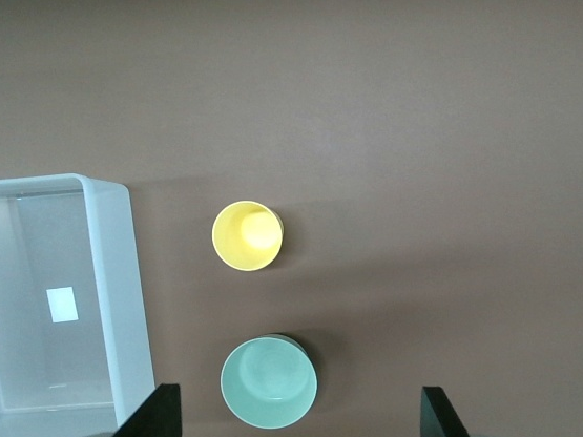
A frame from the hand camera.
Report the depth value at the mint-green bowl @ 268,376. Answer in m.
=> approx. 0.548m
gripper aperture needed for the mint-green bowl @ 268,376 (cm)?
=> approx. 11.7cm
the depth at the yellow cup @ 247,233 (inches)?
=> approx. 20.5in
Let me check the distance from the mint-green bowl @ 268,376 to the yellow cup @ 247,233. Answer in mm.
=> approx. 196mm
